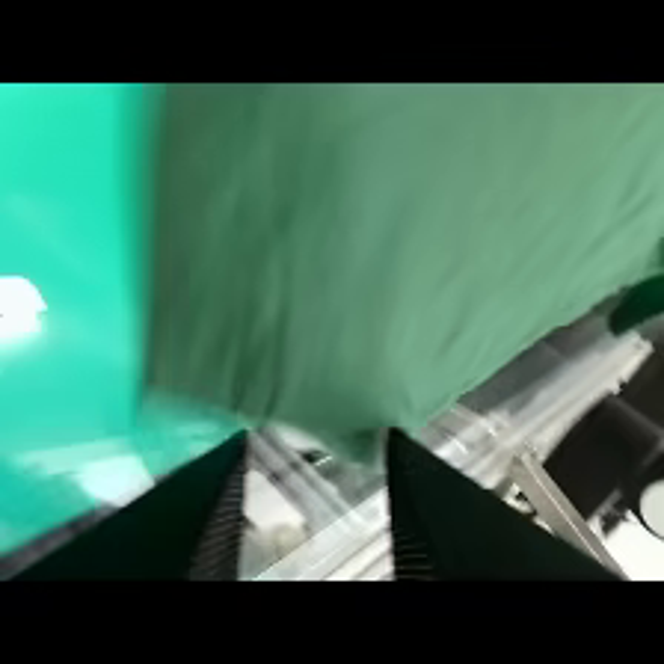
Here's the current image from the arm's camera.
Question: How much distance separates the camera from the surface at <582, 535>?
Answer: Approximately 51.6 cm.

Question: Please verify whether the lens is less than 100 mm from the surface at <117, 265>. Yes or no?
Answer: No.

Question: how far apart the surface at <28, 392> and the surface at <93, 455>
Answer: Approximately 3.8 cm.

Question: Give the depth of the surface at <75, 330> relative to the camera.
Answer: Approximately 15.2 cm.

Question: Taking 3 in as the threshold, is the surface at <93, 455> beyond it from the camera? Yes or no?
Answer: Yes.

